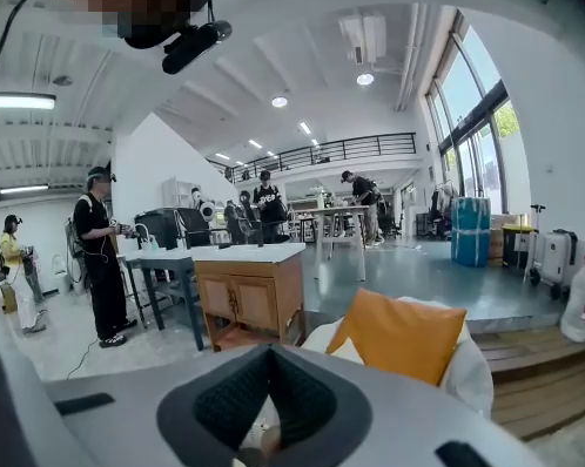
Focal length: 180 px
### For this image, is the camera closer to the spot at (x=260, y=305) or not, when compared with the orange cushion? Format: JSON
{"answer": false}

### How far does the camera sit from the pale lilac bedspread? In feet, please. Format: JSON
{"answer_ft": null}

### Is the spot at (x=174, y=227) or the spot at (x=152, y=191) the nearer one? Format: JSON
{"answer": "spot at (x=174, y=227)"}

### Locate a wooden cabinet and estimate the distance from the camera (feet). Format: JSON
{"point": [249, 293], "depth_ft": 2.8}

